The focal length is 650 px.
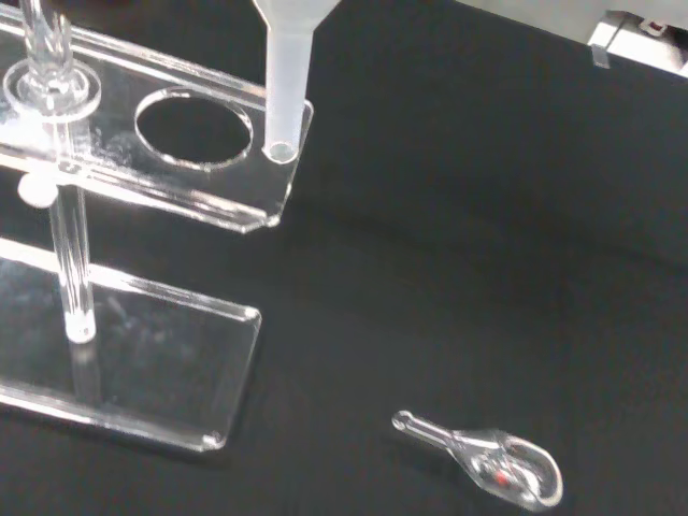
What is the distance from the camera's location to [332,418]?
403 mm

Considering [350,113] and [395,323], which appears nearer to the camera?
[395,323]

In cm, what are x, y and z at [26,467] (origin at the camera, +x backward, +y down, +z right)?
(-34.3, 10.8, -16.6)

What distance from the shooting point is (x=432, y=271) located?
49.9cm

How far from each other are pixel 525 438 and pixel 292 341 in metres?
0.163

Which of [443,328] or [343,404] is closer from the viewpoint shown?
[343,404]

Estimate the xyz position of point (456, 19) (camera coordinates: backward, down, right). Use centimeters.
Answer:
(-74.6, -27.0, 12.3)

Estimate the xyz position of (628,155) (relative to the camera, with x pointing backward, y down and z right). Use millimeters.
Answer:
(-664, -104, 282)

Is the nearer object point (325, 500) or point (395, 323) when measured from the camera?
point (325, 500)

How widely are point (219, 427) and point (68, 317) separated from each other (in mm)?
105

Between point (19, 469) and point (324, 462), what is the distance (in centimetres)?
16.1

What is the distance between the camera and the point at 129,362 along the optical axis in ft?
1.285

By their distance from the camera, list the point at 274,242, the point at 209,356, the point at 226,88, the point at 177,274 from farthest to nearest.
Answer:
the point at 274,242 → the point at 177,274 → the point at 209,356 → the point at 226,88

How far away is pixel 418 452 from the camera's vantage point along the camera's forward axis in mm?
404

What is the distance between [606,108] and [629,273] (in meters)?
0.237

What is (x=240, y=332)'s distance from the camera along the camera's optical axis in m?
0.423

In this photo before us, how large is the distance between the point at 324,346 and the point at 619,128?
439 mm

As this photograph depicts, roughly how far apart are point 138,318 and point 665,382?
1.240ft

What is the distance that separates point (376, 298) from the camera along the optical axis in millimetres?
470

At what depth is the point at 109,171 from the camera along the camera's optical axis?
0.242m

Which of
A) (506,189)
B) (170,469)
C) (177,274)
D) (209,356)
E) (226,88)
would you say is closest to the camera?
(226,88)

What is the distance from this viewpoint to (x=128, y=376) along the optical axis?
1.268ft

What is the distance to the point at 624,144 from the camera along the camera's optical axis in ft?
2.209
